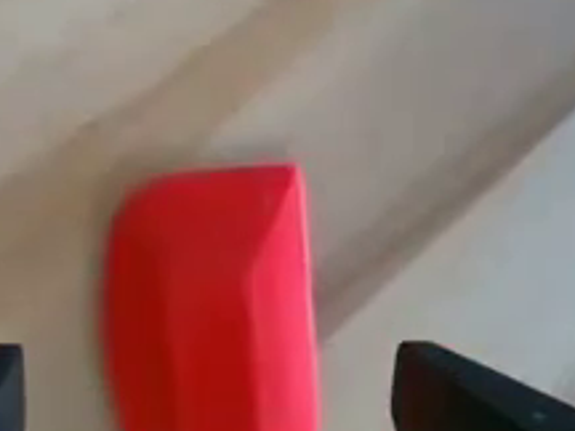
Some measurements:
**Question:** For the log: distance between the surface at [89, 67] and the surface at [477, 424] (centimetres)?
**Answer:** 10.1

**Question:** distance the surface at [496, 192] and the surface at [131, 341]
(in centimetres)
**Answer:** 7.8

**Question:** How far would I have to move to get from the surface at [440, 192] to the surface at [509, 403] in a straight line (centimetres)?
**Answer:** 9.0

